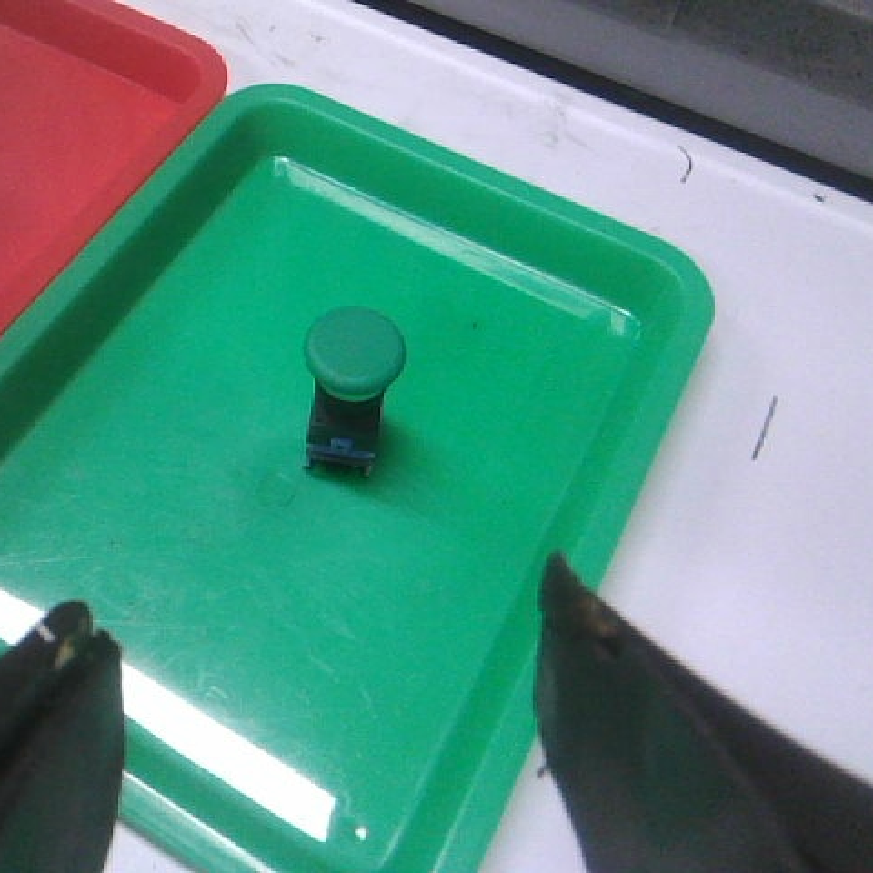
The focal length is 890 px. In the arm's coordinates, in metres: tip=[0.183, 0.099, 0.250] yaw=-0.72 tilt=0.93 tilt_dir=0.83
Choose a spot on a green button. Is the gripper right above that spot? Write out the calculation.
Green button: pixel (353, 346)
Where the gripper would land: (310, 867)
Error right in the picture ~ 0.016 m
Error up in the picture ~ 0.162 m
Picture right, in the arm's axes = (cos(yaw), sin(yaw)) = (cos(-0.72), sin(-0.72)) = (0.752, -0.659)
Picture up, in the arm's axes = (-sin(yaw), cos(yaw)) = (0.659, 0.752)
Move = error right * picture right + error up * picture up = 0.016 * (0.752, -0.659) + 0.162 * (0.659, 0.752) = (0.119, 0.111) m
Goal = tip + move = (0.183, 0.099) + (0.119, 0.111) = (0.302, 0.210) m
Distance to move = sqrt(0.119**2 + 0.111**2) = 0.163 m
Lined up (within 0.02 m)? 0.163 >= 0.02, so no
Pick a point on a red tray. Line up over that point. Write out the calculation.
Red tray: pixel (39, 110)
Where the gripper would land: (310, 867)
Error right in the picture ~ -0.143 m
Error up in the picture ~ 0.364 m
Picture right, in the arm's axes = (cos(yaw), sin(yaw)) = (cos(-0.72), sin(-0.72)) = (0.752, -0.659)
Picture up, in the arm's axes = (-sin(yaw), cos(yaw)) = (0.659, 0.752)
Move = error right * picture right + error up * picture up = -0.143 * (0.752, -0.659) + 0.364 * (0.659, 0.752) = (0.132, 0.368) m
Goal = tip + move = (0.183, 0.099) + (0.132, 0.368) = (0.315, 0.467) m
Distance to move = sqrt(0.132**2 + 0.368**2) = 0.391 m
Lined up to begin with (within 0.02 m)? 0.391 >= 0.02, so no
